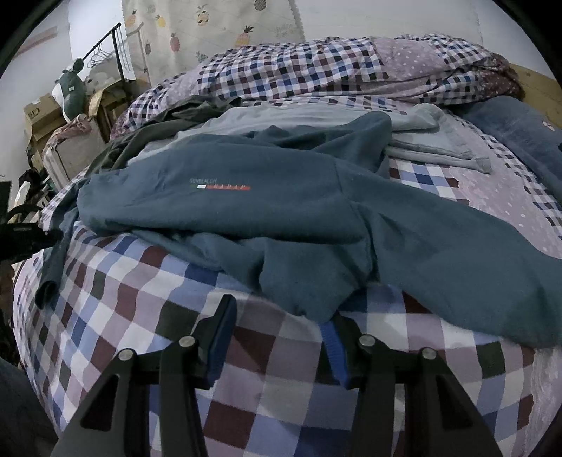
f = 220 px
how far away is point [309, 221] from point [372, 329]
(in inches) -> 3.0 inches
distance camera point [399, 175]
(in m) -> 0.226 meters
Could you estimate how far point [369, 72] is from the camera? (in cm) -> 46.0 centimeters
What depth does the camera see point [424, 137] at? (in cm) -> 27.2 centimeters
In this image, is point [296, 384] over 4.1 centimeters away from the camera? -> yes
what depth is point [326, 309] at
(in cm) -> 10.4 centimeters
